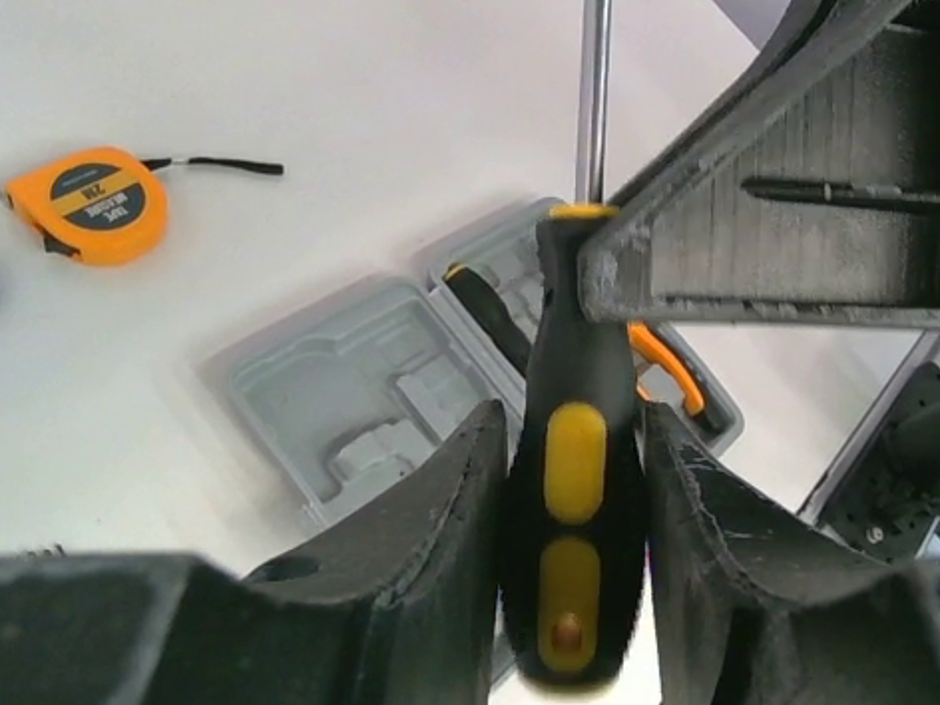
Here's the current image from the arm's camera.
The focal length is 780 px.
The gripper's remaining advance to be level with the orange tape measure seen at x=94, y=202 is 21.3 centimeters.
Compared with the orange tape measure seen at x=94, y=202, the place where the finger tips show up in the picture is lower.
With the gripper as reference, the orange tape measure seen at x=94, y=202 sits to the left.
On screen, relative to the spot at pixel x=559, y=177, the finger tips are lower.
